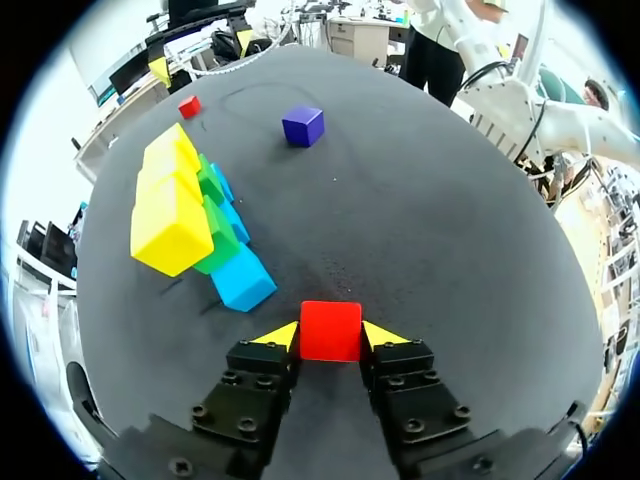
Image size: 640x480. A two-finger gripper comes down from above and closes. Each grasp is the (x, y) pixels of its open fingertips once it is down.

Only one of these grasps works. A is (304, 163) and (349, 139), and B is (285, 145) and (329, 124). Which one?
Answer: B

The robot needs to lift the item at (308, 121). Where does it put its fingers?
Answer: [[279, 125], [336, 137]]

